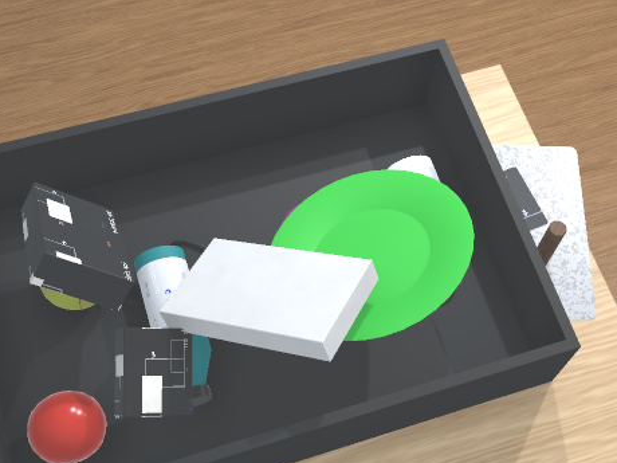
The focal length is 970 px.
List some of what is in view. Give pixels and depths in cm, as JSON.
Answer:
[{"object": "cylinder", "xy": [551, 240], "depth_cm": 108.5}, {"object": "box", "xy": [271, 297], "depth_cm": 97.0}, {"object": "plate", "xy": [392, 234], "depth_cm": 104.6}]

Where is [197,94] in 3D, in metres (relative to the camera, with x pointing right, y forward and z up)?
(-0.224, 2.000, 0.278)

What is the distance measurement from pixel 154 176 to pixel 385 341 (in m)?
0.344

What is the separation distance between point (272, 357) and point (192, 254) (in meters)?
0.158

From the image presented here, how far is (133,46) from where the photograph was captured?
2047 millimetres

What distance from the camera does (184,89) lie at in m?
2.005

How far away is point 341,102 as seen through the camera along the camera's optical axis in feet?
3.876

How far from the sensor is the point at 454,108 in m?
1.141

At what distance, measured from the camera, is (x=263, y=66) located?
203.4 centimetres

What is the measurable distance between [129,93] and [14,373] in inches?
40.02

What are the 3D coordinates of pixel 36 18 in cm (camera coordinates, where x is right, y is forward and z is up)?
(-56.5, 207.2, 44.4)

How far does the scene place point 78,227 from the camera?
1004 mm

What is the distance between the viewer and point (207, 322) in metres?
0.976

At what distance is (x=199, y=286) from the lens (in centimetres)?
101.7

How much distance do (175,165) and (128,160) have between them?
6.5 cm
